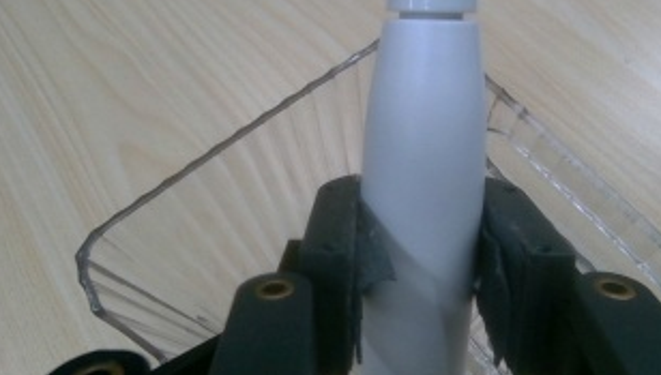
Operator: Camera distance of the spot at pixel (614, 185)? In millimeters, please.
Robot: I'd say 208 mm.
Operator: Range to the spot at pixel (310, 163)? In millimeters, please.
Robot: It's 227 mm away.
Operator: Along the viewing direction, how far away is the spot at pixel (284, 273)? In millimeters, please.
Robot: 74 mm or so.
